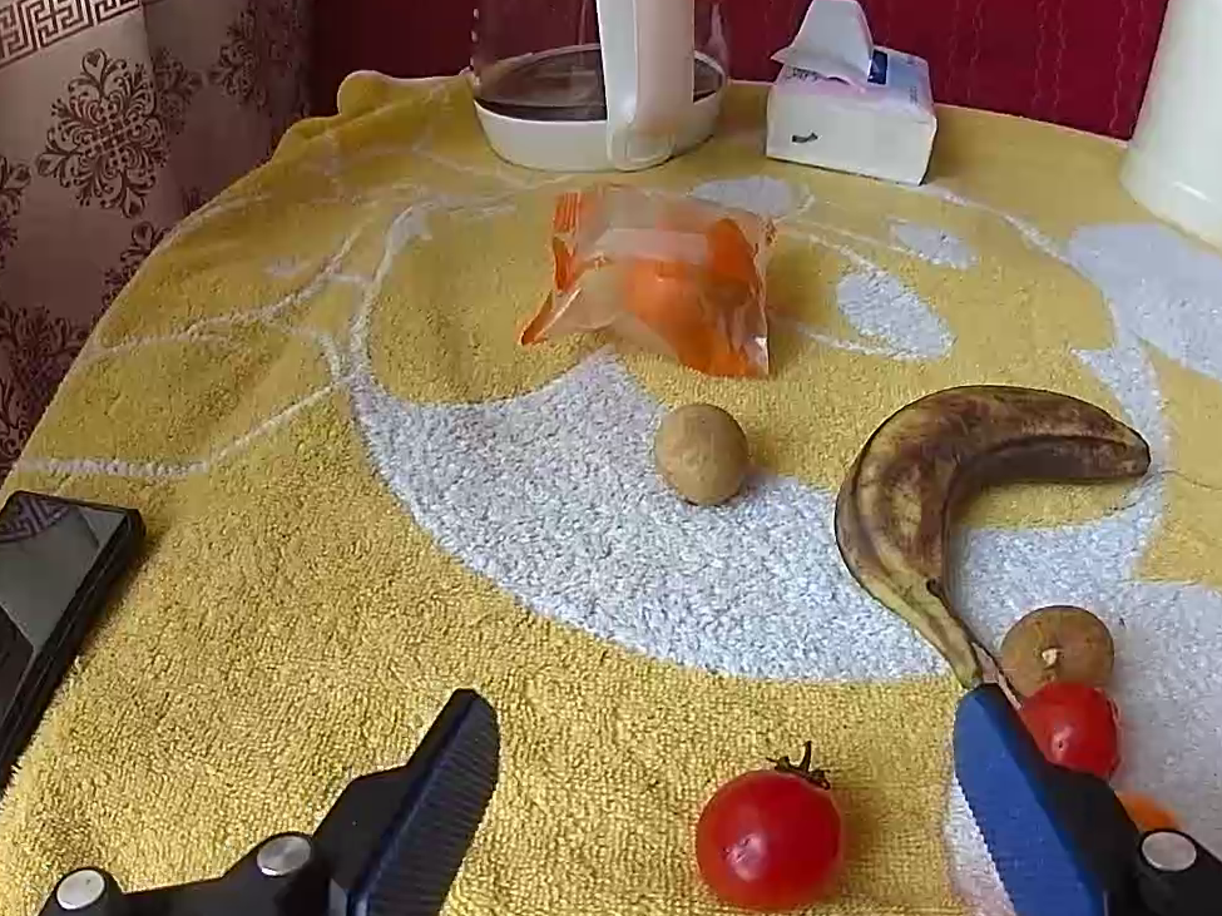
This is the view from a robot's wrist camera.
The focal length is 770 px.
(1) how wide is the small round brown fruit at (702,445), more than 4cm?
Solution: nope
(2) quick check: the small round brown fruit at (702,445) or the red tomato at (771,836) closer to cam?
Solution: Of the small round brown fruit at (702,445) and the red tomato at (771,836), the camera is closer to the red tomato.
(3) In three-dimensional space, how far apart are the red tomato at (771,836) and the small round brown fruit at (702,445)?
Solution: The distance separating the red tomato at (771,836) and the small round brown fruit at (702,445) is roughly 111mm.
